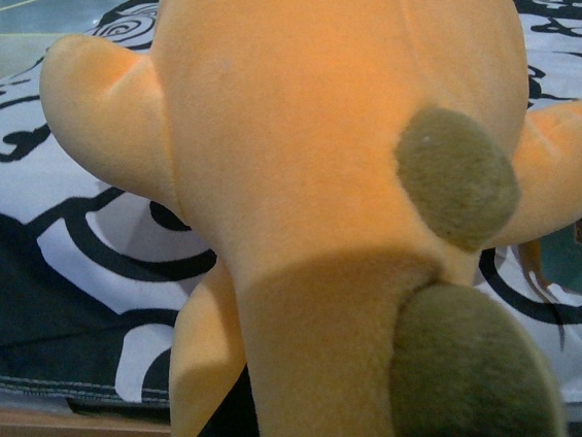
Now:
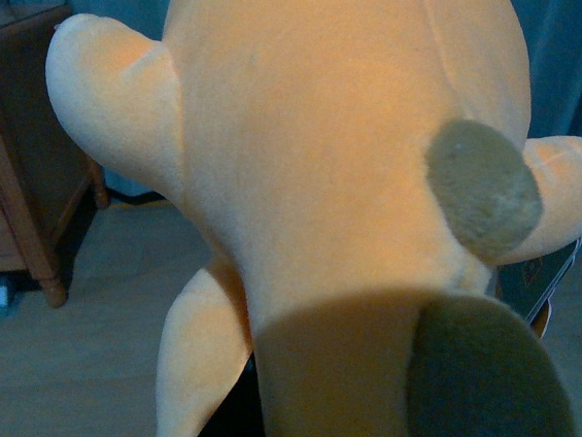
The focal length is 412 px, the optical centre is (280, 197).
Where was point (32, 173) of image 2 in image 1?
hidden
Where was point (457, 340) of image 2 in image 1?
on the gripper
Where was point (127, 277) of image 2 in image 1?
hidden
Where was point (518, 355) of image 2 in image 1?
on the gripper
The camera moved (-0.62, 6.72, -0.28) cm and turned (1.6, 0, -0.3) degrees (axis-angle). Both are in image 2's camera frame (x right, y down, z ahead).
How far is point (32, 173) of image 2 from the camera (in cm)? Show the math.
Match in image 1: hidden, so can't triangulate
Estimated depth ≈ 67.2 cm
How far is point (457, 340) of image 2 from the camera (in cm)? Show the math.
Match in image 1: it moves with the camera, so can't triangulate
Estimated depth ≈ 5.8 cm
